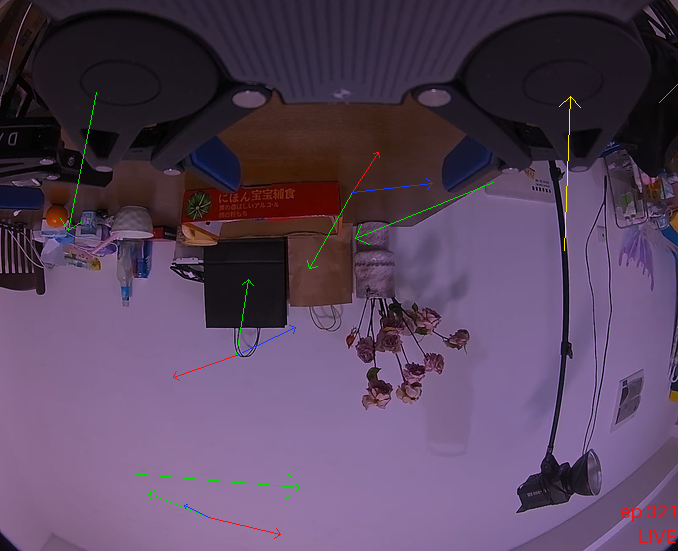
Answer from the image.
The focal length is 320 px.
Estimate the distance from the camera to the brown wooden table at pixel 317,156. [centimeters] 47.0 cm
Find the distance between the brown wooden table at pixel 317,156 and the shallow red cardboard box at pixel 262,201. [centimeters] 16.3 cm
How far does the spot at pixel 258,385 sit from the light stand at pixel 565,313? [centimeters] 103.5 cm
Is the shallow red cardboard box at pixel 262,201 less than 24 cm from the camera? nope
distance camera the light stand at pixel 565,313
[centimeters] 80.5 cm
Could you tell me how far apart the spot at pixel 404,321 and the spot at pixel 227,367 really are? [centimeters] 60.5 cm
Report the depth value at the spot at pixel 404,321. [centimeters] 95.2 cm
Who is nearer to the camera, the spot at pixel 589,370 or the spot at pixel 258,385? the spot at pixel 258,385
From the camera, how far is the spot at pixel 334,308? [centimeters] 105.1 cm
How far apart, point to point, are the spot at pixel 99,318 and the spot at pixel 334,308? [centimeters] 90.4 cm
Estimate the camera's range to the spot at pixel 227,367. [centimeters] 99.2 cm
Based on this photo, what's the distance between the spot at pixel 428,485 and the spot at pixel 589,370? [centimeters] 98.5 cm
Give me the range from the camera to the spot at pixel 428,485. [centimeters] 104.8 cm
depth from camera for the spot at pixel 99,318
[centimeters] 93.4 cm
